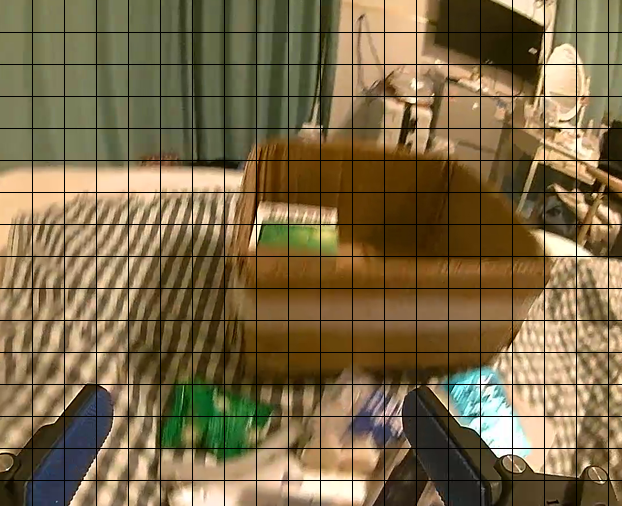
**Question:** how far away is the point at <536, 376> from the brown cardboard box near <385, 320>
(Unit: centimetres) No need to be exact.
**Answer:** 26 cm

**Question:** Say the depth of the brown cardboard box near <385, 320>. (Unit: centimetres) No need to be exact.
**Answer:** 25 cm

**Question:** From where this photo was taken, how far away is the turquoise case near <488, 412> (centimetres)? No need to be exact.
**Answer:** 26 cm

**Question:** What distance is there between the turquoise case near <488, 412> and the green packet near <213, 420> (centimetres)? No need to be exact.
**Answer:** 24 cm

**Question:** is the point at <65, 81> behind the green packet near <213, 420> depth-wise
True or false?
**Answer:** true

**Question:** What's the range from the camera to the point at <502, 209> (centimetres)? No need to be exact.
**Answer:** 34 cm

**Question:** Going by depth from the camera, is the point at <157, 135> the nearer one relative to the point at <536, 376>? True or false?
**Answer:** false

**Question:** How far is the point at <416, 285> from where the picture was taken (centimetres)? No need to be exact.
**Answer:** 23 cm

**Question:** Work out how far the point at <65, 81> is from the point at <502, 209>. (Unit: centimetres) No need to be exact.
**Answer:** 126 cm

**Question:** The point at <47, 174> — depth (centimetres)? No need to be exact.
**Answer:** 59 cm

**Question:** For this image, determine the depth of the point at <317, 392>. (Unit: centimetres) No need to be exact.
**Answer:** 29 cm

